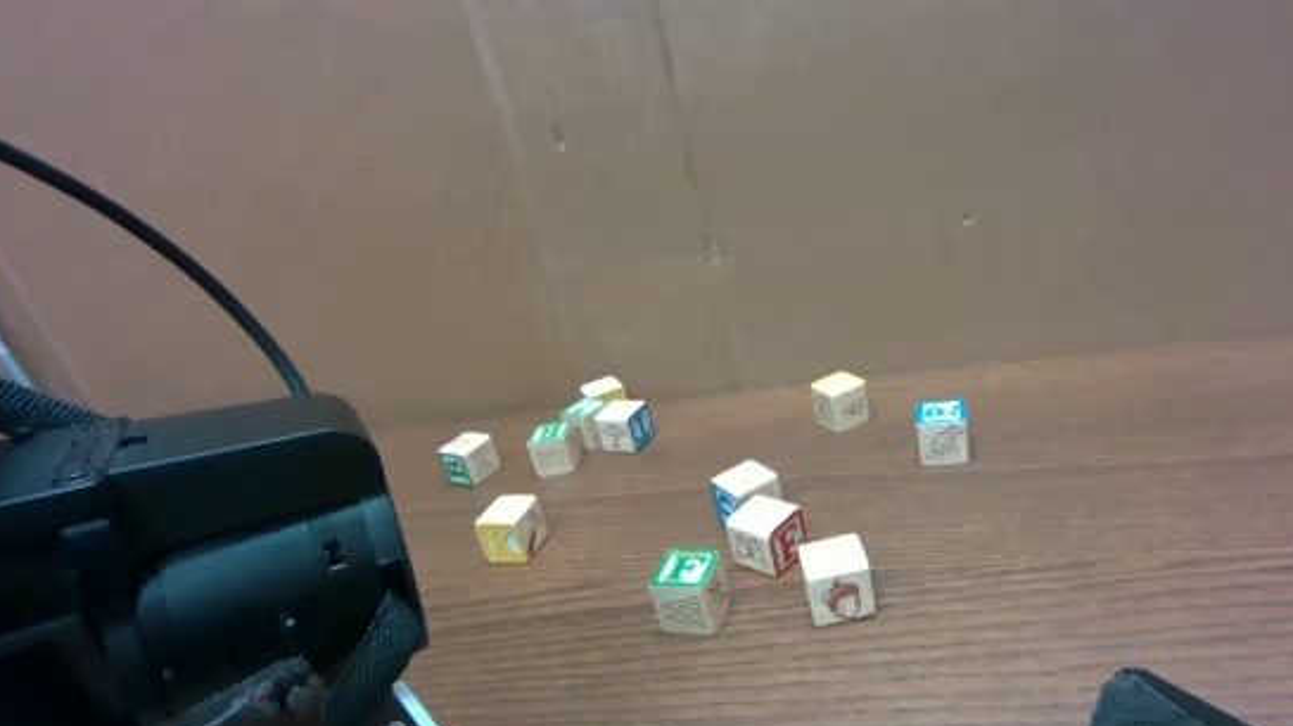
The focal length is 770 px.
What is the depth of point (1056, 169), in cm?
53.5
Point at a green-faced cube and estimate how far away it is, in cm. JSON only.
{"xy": [468, 454], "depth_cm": 58.2}
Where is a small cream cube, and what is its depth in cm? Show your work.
Location: (843, 411)
Endpoints: (835, 373), (846, 431)
Apparent size = sqrt((846 - 835)^2 + (431 - 373)^2) = 59 px
True size ≈ 4.2 cm
Depth = focal length * true size / apparent size = 770 * 4.2 / 59 = 54.8 cm
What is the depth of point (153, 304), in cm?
79.3
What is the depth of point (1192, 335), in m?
0.567
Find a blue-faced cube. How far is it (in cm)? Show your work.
Location: (938, 414)
Endpoints: (940, 402), (944, 463)
Apparent size = sqrt((944 - 940)^2 + (463 - 402)^2) = 61 px
True size ≈ 3.8 cm
Depth = focal length * true size / apparent size = 770 * 3.8 / 61 = 48.0 cm
